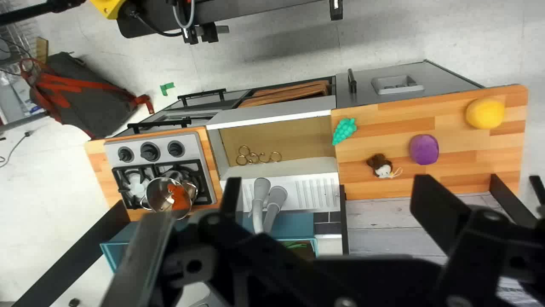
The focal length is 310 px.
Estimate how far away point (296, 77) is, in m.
1.305
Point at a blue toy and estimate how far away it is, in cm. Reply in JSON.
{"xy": [345, 129], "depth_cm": 72.9}
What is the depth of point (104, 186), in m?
0.963
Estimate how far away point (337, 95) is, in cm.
89.6
